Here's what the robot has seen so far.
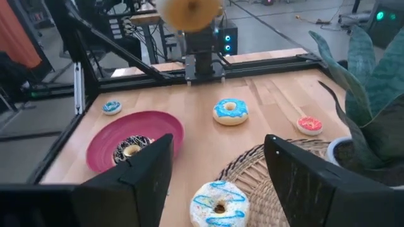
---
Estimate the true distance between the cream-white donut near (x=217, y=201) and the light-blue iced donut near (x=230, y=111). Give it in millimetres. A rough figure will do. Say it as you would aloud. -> two hundred twenty-five millimetres
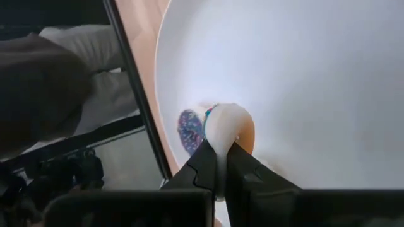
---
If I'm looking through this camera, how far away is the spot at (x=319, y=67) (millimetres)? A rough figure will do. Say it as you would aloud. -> ninety-three millimetres
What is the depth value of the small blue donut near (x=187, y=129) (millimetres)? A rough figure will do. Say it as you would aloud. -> one hundred seventy-three millimetres
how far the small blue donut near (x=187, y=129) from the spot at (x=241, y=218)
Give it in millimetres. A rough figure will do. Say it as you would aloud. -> one hundred nine millimetres
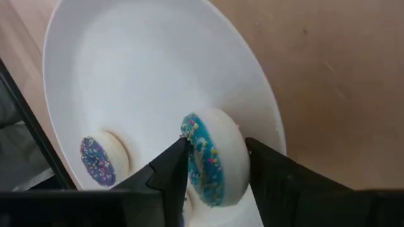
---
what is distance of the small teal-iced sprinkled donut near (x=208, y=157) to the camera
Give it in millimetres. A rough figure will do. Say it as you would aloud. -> eighty-nine millimetres
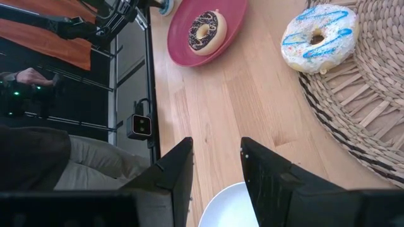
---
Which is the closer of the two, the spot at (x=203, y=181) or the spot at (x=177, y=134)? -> the spot at (x=203, y=181)
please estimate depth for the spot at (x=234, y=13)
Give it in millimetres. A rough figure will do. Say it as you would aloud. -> three hundred sixty-nine millimetres
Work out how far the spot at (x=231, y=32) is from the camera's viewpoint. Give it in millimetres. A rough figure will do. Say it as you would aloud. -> three hundred fifty-nine millimetres
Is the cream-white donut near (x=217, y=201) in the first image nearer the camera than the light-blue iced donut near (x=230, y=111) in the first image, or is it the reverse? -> the cream-white donut
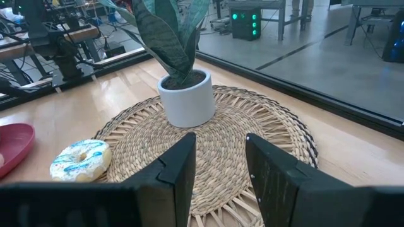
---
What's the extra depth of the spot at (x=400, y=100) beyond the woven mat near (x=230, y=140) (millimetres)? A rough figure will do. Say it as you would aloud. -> one thousand one hundred fifteen millimetres
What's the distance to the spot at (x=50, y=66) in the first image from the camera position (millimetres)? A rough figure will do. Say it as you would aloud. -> two thousand nine hundred twenty-six millimetres
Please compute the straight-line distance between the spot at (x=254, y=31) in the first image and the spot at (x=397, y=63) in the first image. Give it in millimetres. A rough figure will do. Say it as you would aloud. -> three thousand nine hundred eighty-six millimetres
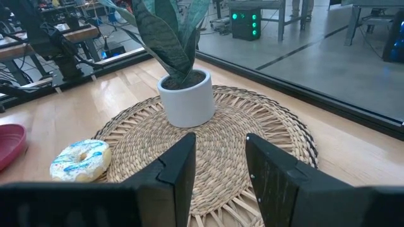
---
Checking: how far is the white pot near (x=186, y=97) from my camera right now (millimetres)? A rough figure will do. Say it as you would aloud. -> three hundred thirty-three millimetres
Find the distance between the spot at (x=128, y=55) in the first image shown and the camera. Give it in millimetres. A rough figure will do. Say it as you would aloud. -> six hundred twelve millimetres
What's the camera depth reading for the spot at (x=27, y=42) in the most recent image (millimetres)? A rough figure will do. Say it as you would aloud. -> five hundred ninety-two millimetres
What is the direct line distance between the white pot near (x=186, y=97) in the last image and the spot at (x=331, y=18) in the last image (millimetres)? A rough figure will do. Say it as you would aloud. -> four thousand forty-five millimetres
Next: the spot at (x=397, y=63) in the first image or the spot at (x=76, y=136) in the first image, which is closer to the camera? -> the spot at (x=397, y=63) in the first image
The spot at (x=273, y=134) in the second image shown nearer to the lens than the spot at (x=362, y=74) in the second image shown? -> no
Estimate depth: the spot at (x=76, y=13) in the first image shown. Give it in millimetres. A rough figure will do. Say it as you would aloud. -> five hundred thirty-six millimetres
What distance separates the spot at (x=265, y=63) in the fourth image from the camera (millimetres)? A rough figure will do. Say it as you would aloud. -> three hundred twelve millimetres
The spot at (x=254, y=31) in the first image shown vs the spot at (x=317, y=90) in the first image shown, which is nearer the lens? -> the spot at (x=317, y=90) in the first image shown
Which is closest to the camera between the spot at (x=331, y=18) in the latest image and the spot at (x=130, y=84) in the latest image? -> the spot at (x=130, y=84) in the latest image
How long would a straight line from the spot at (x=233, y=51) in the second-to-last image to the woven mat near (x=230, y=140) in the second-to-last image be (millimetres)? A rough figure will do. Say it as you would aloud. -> two thousand six hundred forty-four millimetres
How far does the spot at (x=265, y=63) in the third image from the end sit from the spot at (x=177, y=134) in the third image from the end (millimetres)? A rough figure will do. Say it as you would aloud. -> two hundred eleven millimetres
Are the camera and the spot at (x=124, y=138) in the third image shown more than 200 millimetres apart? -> no
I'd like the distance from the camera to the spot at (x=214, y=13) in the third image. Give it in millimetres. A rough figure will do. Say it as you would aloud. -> one hundred one millimetres
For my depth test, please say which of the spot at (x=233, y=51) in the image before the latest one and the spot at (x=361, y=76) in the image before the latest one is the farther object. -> the spot at (x=233, y=51) in the image before the latest one
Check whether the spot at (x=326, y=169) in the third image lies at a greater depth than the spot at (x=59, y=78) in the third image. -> no
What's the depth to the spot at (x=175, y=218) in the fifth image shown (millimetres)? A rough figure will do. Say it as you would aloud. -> sixty-nine millimetres
